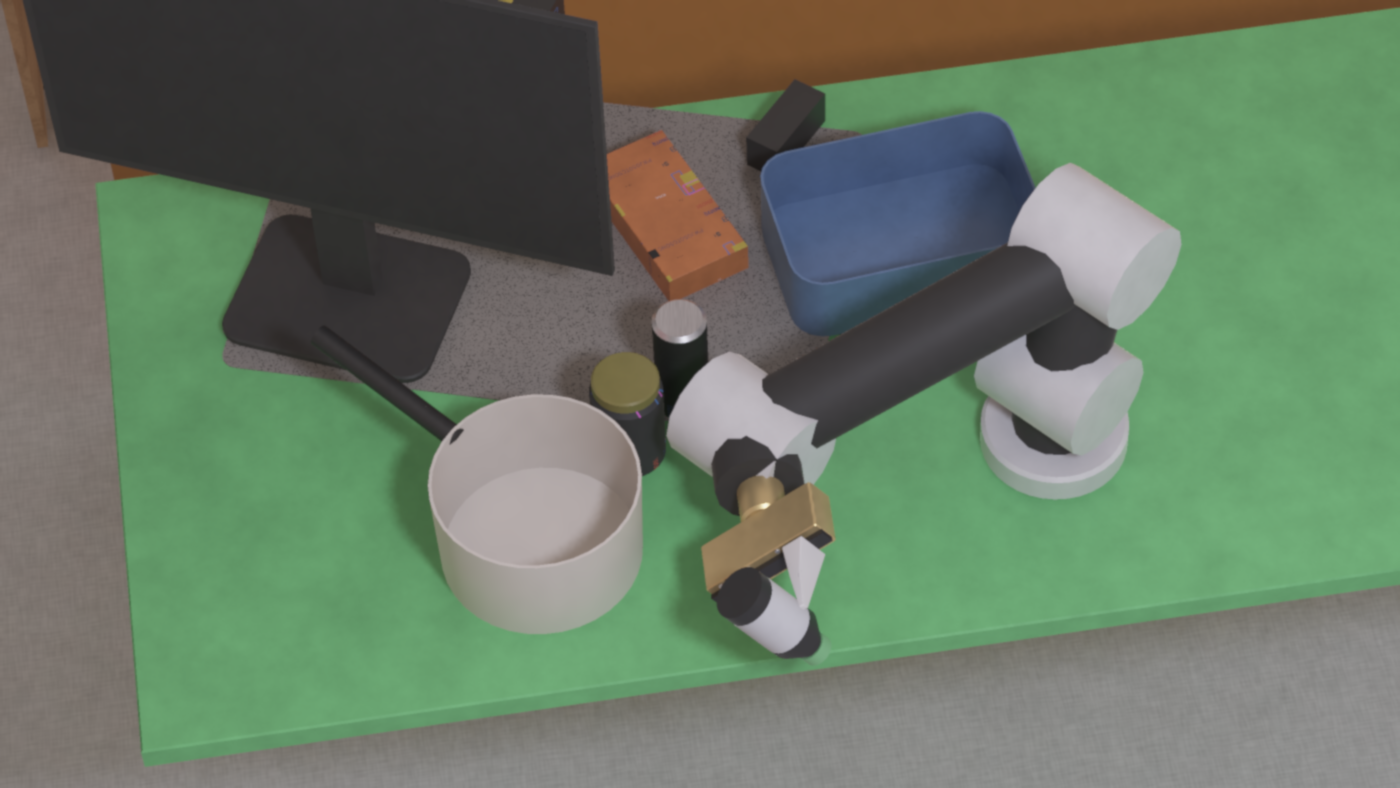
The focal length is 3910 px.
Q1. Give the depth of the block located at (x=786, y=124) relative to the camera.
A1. 4.0 m

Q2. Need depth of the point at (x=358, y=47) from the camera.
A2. 3.6 m

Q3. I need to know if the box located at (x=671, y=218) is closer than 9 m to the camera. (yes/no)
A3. yes

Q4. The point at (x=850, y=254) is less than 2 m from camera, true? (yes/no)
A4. no

